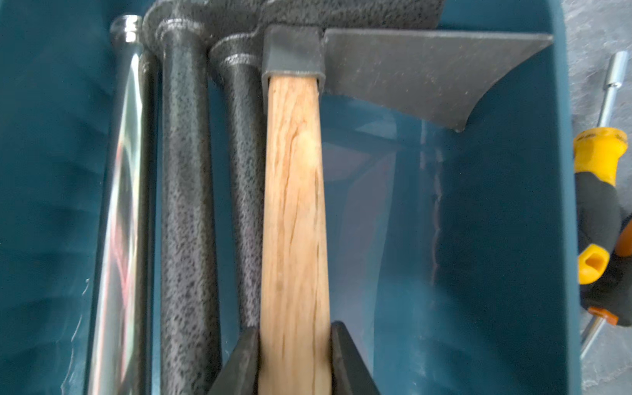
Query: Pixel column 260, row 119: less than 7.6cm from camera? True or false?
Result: false
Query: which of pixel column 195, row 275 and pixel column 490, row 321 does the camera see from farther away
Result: pixel column 490, row 321
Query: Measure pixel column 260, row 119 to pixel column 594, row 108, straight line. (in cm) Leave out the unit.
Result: 27.7
